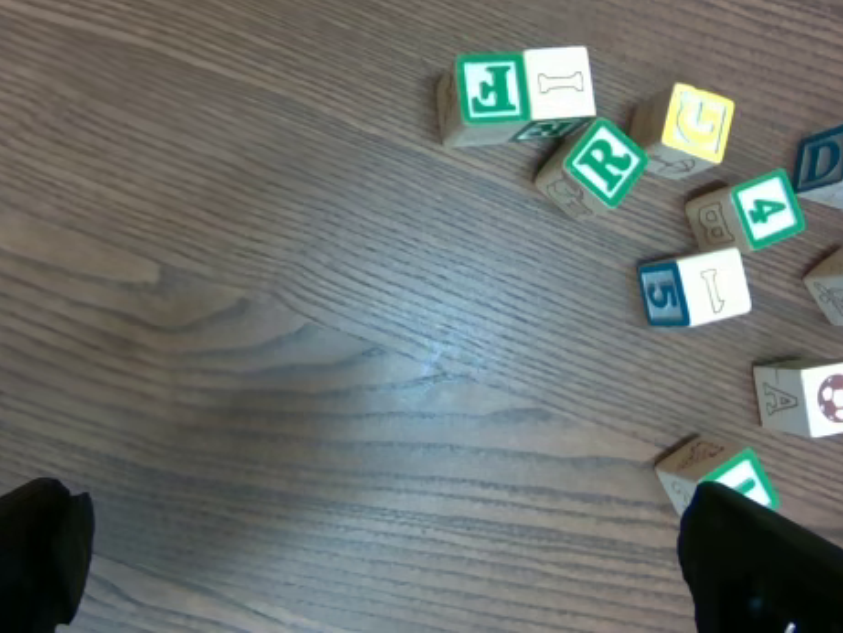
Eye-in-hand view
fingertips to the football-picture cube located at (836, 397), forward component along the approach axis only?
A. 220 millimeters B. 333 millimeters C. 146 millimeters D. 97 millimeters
C

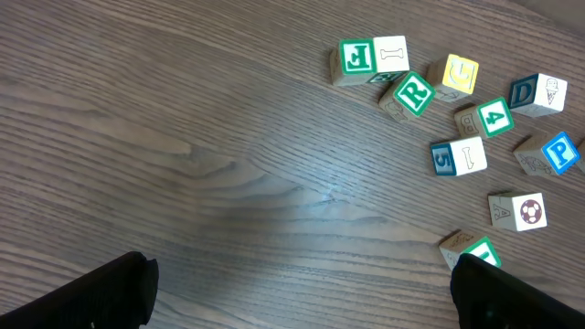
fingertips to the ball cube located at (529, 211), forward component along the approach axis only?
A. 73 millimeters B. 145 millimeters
B

